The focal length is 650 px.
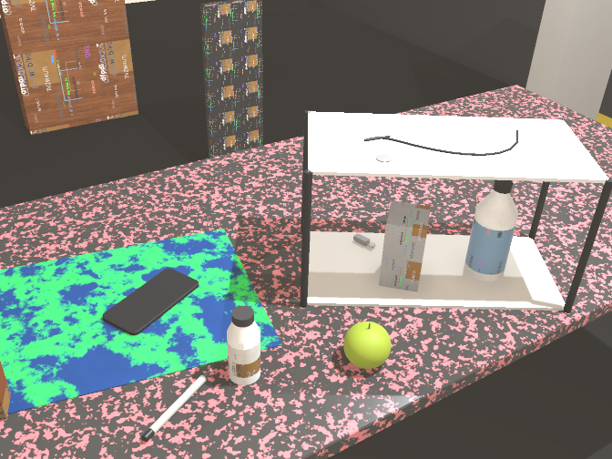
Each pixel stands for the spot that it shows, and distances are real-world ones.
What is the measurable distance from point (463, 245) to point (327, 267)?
26.9 cm

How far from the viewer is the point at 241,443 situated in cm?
84.8

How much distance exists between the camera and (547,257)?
121.0 centimetres

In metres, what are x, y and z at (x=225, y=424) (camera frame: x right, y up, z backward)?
(-0.107, -0.260, -0.872)

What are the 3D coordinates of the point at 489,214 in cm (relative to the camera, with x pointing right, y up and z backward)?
(30.2, 2.5, -107.2)

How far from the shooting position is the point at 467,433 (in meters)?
1.856

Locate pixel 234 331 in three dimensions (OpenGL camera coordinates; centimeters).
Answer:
(-9.6, -13.8, -88.6)

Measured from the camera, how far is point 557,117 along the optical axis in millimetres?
1748

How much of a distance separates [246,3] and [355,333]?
6.500 ft

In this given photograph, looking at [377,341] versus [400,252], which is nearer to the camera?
[377,341]

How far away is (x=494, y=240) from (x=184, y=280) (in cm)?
52.3

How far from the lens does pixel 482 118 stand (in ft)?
3.643

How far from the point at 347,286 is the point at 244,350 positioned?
27.8 cm

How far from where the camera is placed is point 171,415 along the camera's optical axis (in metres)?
0.876

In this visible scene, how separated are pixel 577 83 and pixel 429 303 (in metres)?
1.402

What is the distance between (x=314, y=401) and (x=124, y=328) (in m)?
0.318

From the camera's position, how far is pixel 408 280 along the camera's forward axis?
1096mm

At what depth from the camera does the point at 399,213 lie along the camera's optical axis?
3.522 ft

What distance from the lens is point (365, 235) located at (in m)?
1.243
